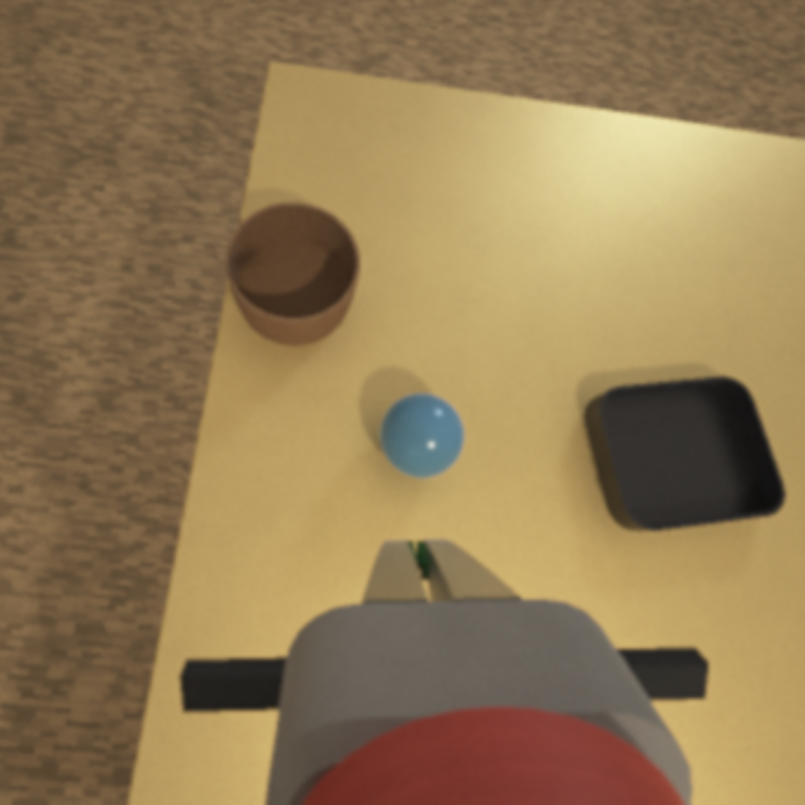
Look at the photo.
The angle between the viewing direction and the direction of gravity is 17 deg.
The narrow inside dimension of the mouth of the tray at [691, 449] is 11.2 centimetres.
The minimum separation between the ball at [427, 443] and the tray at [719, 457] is 12.2 centimetres.
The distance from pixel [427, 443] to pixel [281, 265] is 21.4 centimetres.
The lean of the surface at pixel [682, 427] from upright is 90 deg.
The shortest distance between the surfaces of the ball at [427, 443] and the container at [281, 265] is 8.4 centimetres.
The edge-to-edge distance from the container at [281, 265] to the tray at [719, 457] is 22.6 centimetres.
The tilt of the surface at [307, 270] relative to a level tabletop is 0 deg.
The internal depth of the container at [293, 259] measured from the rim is 5.6 centimetres.
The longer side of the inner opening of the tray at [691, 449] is 13.6 centimetres.
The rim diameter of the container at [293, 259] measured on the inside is 10.2 centimetres.
